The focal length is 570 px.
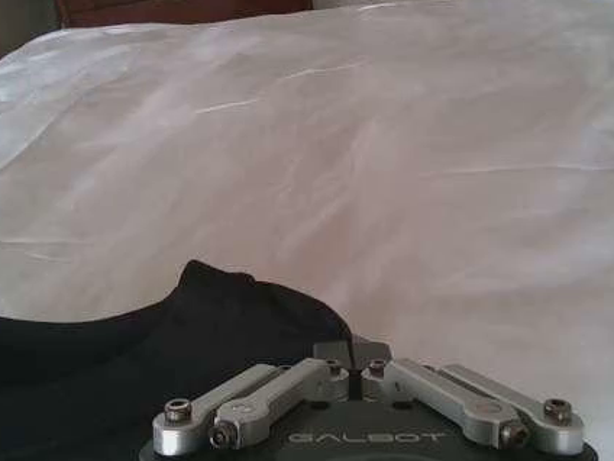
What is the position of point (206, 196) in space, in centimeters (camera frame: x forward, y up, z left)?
(50.6, 3.0, 8.9)

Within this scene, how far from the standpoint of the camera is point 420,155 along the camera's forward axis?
496 mm

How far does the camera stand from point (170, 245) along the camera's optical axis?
0.446 metres

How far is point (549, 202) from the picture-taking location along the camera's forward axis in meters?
0.413

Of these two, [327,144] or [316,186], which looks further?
[327,144]

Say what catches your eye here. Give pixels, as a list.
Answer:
- garment (36, 406)

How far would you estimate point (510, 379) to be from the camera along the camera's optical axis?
0.292 metres

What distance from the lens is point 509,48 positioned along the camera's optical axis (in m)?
0.739

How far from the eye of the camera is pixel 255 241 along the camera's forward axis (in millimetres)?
433

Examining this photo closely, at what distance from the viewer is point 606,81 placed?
588 mm

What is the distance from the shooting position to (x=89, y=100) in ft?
2.578

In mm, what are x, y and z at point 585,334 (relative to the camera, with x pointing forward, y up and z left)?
(311, -58, -155)

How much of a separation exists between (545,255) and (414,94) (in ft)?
1.028

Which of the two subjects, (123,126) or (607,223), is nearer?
(607,223)

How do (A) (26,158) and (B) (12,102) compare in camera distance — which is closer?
(A) (26,158)

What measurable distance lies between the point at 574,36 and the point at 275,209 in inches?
21.06

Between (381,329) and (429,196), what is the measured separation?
143 mm

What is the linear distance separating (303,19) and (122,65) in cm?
36.6
